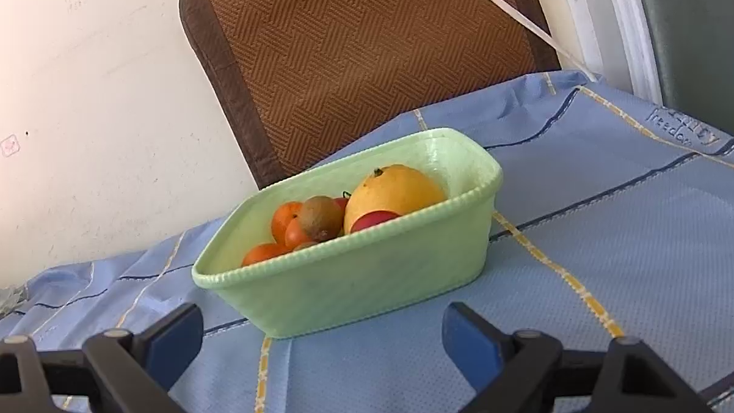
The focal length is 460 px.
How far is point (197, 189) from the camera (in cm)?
54.4
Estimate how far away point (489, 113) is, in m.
0.462
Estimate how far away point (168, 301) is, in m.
0.352
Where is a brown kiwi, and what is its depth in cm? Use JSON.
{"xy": [320, 218], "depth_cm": 26.1}
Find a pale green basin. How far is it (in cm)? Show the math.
Location: (361, 287)
Opposite edges: (212, 291), (500, 186)
Apparent size = sqrt((500 - 212)**2 + (291 - 186)**2) = 307 px
Real size ~ 15.0 cm
Distance from the camera = focal length * real size / apparent size = 460 * 15.0 / 307 = 22.5 cm
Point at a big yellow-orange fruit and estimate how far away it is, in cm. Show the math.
Location: (397, 192)
Opposite edges: (346, 206), (431, 178)
Apparent size = sqrt((431 - 346)**2 + (206 - 178)**2) = 89 px
Real size ~ 5.0 cm
Distance from the camera = focal length * real size / apparent size = 460 * 5.0 / 89 = 25.8 cm
